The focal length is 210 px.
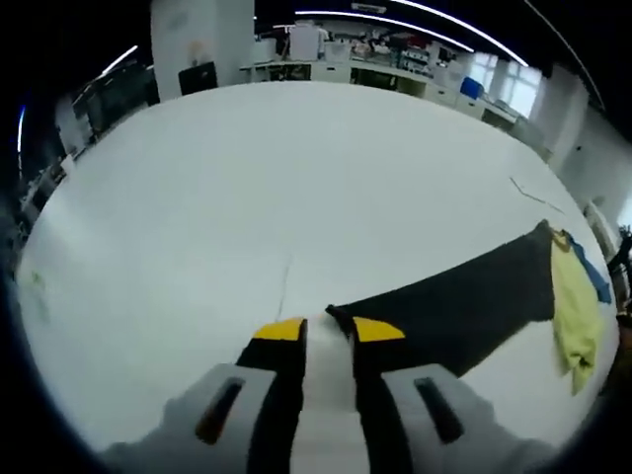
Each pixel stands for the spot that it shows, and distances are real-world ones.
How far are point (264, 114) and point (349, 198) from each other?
341 mm

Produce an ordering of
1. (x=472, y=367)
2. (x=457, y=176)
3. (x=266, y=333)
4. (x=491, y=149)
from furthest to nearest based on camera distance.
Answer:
(x=491, y=149) → (x=457, y=176) → (x=472, y=367) → (x=266, y=333)

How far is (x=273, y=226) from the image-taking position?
0.671ft

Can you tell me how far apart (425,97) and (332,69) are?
1.015 metres

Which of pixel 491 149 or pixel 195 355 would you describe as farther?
pixel 491 149

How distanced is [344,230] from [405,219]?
73mm

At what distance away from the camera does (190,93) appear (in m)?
1.416

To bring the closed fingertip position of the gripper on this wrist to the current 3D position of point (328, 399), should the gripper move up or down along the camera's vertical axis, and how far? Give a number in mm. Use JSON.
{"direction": "down", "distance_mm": 66}

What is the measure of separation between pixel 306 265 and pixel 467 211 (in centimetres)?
23.0

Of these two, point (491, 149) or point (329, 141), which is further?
point (491, 149)

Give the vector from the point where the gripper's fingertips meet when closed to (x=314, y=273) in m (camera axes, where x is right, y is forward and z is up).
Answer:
(-0.007, 0.051, 0.015)

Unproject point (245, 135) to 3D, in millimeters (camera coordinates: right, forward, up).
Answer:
(-148, 337, 177)

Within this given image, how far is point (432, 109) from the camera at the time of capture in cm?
59.5

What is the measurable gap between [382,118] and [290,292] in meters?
0.453

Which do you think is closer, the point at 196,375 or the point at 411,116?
the point at 196,375

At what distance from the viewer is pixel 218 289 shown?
0.157 meters

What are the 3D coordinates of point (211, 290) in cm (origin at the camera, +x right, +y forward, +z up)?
(-9.8, 15.6, -5.1)

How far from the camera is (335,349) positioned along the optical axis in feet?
0.445

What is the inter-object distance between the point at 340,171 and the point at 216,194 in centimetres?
16.3

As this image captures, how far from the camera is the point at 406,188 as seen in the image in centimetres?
25.8

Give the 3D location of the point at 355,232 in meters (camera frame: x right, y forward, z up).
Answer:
(0.030, 0.206, -0.001)

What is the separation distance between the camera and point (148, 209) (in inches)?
8.31

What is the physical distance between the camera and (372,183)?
0.847 feet

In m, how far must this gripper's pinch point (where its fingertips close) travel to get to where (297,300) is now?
0.040

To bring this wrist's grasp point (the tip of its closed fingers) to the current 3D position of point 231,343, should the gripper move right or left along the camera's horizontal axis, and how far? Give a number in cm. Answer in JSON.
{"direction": "left", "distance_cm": 6.9}

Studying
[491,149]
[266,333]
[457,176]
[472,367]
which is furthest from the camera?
[491,149]

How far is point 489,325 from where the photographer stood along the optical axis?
136mm
